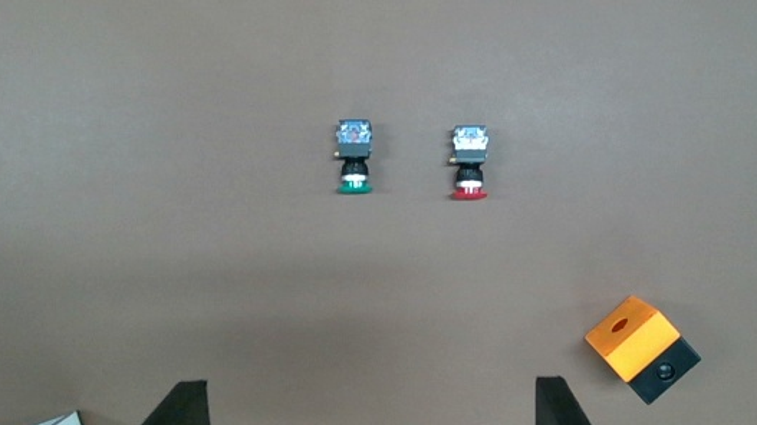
Set the gripper width for the orange block: how wide is it? Answer: Around 7.2 cm, I'd say.
Estimate the camera's range to the orange block. Answer: I'd estimate 54.7 cm.
